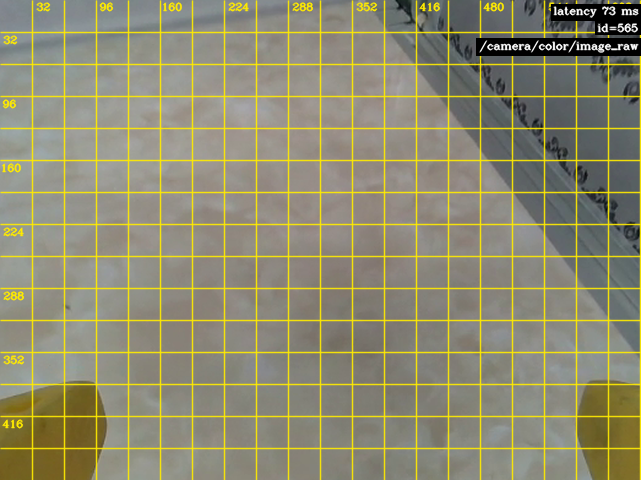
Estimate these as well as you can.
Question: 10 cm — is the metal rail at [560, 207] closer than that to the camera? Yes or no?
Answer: No.

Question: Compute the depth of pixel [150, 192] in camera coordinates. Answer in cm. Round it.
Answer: Roughly 31 cm.

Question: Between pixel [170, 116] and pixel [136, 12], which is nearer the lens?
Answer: That would be pixel [170, 116].

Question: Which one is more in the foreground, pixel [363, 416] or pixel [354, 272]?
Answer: It's pixel [363, 416].

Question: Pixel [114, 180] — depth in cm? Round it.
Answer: Roughly 32 cm.

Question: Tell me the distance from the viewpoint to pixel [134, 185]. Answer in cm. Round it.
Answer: About 31 cm from the camera.

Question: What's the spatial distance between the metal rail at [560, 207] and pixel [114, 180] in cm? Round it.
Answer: Around 30 cm, point to point.

